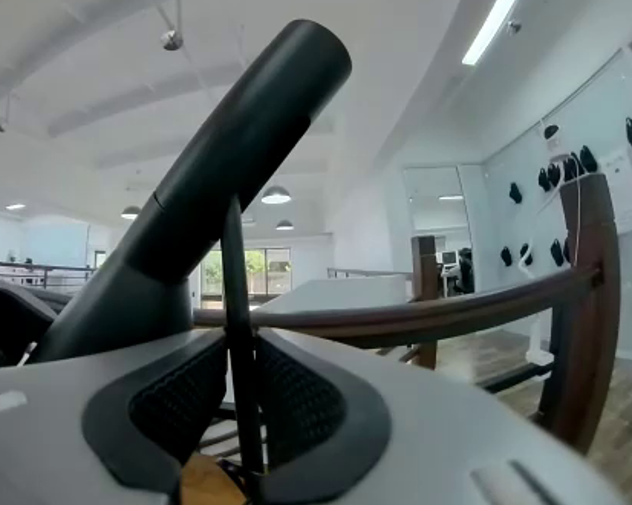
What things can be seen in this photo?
There is a black cylinder on an angled base, a thin dark rod, a gripper with black textured pads, a wooden railing, hanging lamps, a window and a wall with dark objects on it.
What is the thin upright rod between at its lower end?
The lower part of the rod is between the two black textured pads of the gripper.
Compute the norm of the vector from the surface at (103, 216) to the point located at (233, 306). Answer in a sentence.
That's roughly 6.87 metres.
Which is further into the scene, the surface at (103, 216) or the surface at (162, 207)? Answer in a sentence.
My answer is the surface at (103, 216).
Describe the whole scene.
This is a bright indoor space with white walls and a white ceiling, seen past a gripper in the foreground. A thick black cylinder slants upward and a thin dark rod stands between the gripper's pads. Behind them are a brown railing, hanging lamps and a wall with several small dark objects on it.
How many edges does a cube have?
A cube has twelve edges.
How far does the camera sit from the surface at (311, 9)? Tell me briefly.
1.83 metres or so.
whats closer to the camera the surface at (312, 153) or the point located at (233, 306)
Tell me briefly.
the point located at (233, 306)
